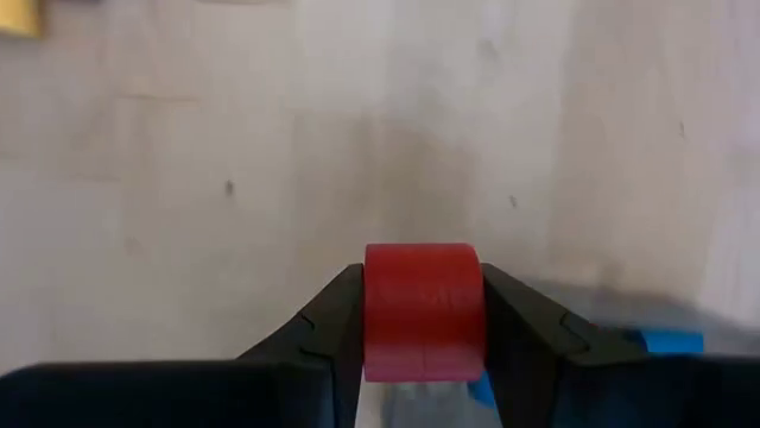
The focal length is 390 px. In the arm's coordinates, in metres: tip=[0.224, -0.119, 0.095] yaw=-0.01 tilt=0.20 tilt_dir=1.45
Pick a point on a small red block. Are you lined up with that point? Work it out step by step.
Small red block: at (424, 312)
Where the gripper would land: (420, 282)
Offset right in the picture ~ -0.001 m
Offset up in the picture ~ -0.001 m
Picture right, in the arm's axes = (cos(yaw), sin(yaw)) = (cos(-0.01), sin(-0.01)) = (1.000, -0.010)
Picture up, in the arm's axes = (-sin(yaw), cos(yaw)) = (0.010, 1.000)
Move = offset right * picture right + offset up * picture up = -0.001 * (1.000, -0.010) + (-0.001) * (0.010, 1.000) = (-0.001, -0.001) m
New position = tip + move = (0.224, -0.119) + (-0.001, -0.001) = (0.223, -0.120) m
Length of the move = sqrt((-0.001)**2 + (-0.001)**2) = 0.001 m
Lined up (within 0.02 m)? 0.001 < 0.02, so yes
